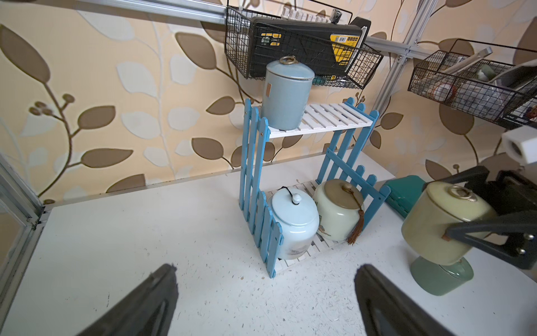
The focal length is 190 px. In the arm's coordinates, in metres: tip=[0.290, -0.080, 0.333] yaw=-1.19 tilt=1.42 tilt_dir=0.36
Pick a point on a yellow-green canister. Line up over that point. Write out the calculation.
Yellow-green canister: pixel (436, 220)
Spot straight below the gripper: below the picture
Gap right in the picture ~ 0.241 m
Gap up in the picture ~ 0.117 m
Picture right, in the arm's axes = (cos(yaw), sin(yaw)) = (cos(-1.19), sin(-1.19)) = (0.372, -0.928)
Picture up, in the arm's axes = (-sin(yaw), cos(yaw)) = (0.928, 0.372)
Move = gap right * picture right + gap up * picture up = 0.241 * (0.372, -0.928) + 0.117 * (0.928, 0.372) = (0.198, -0.180) m
Goal = tip + move = (0.290, -0.080) + (0.198, -0.180) = (0.488, -0.260) m
Length of the move = sqrt(0.198**2 + (-0.180)**2) = 0.268 m
Lined up to begin with (within 0.02 m)? 0.268 >= 0.02, so no
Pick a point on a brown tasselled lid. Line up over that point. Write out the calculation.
Brown tasselled lid: pixel (340, 194)
Spot straight below the gripper: below the picture
Gap right in the picture ~ 0.207 m
Gap up in the picture ~ 0.285 m
Picture right, in the arm's axes = (cos(yaw), sin(yaw)) = (cos(-1.19), sin(-1.19)) = (0.372, -0.928)
Picture up, in the arm's axes = (-sin(yaw), cos(yaw)) = (0.928, 0.372)
Move = gap right * picture right + gap up * picture up = 0.207 * (0.372, -0.928) + 0.285 * (0.928, 0.372) = (0.341, -0.086) m
Goal = tip + move = (0.290, -0.080) + (0.341, -0.086) = (0.631, -0.166) m
Length of the move = sqrt(0.341**2 + (-0.086)**2) = 0.352 m
Lined up to begin with (within 0.02 m)? 0.352 >= 0.02, so no
